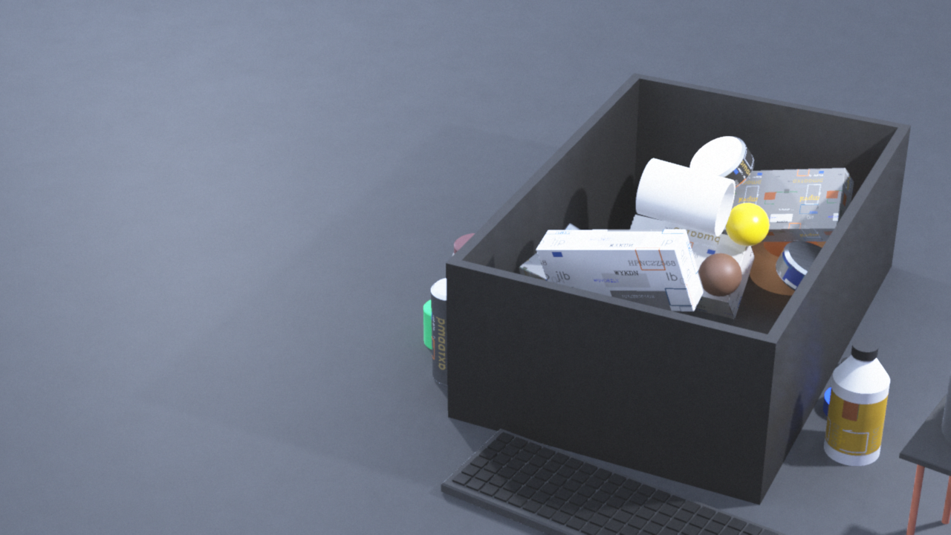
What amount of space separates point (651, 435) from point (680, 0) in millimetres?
1500

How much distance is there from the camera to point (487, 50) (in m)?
3.11

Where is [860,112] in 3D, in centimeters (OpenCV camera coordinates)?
(64.1, -25.8, 288.6)

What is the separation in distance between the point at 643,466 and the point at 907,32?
1.45 m

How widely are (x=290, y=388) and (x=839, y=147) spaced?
82.4cm

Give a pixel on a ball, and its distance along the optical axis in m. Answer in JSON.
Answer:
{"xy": [720, 274], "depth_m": 2.232}

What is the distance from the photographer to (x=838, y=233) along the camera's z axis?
208.3 centimetres

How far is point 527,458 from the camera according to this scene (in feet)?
6.68

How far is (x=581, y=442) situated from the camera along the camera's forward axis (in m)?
2.06

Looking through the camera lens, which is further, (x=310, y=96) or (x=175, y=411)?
(x=310, y=96)

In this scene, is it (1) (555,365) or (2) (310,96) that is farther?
(2) (310,96)

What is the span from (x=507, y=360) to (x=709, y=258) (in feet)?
1.15

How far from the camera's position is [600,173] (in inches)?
95.01

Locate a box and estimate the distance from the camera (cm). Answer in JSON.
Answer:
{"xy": [798, 201], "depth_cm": 231.6}

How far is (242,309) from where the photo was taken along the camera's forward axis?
2.36 m

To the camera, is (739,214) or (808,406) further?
(739,214)

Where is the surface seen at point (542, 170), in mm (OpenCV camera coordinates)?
(86, -125, 2229)

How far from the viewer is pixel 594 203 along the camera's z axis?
95.09 inches

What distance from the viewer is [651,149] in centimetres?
252.1
